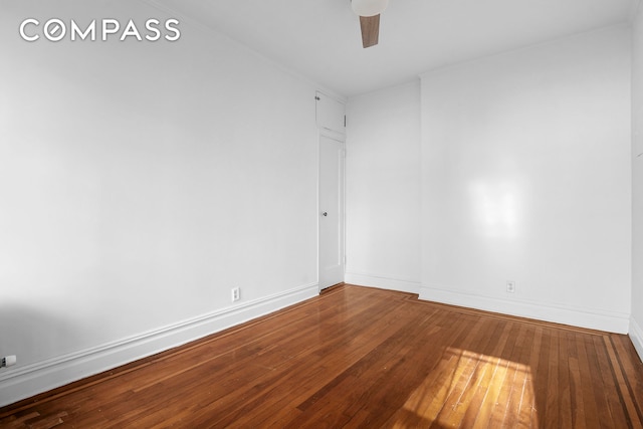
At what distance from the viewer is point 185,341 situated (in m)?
2.65

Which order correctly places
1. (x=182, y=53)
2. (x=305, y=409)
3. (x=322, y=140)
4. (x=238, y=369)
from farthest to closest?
(x=322, y=140), (x=182, y=53), (x=238, y=369), (x=305, y=409)

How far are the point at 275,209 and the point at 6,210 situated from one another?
2124 millimetres

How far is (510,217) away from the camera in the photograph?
3346 millimetres

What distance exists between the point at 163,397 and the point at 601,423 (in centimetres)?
236

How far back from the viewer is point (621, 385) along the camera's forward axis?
6.57ft

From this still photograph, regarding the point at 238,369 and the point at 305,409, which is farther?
the point at 238,369

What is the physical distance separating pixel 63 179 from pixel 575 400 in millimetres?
3312

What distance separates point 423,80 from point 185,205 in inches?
121

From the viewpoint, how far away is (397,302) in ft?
12.3

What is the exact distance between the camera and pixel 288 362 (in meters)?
2.31

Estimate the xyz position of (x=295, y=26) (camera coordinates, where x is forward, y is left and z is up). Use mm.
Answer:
(2842, 226, 1657)

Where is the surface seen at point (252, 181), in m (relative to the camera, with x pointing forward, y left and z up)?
(3.24, 0.69, 0.33)

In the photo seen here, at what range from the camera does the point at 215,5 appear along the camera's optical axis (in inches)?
99.7

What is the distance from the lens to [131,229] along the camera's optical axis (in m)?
2.31

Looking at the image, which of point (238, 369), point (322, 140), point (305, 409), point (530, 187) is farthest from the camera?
point (322, 140)

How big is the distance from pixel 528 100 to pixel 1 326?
14.7 ft

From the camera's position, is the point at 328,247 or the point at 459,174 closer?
the point at 459,174

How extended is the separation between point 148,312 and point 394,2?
303 centimetres

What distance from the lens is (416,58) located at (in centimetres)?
349

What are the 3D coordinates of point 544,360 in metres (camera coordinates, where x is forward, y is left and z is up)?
(2.33, -1.61, -1.05)

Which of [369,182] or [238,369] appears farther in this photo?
[369,182]

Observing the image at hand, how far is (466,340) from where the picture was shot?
2691mm
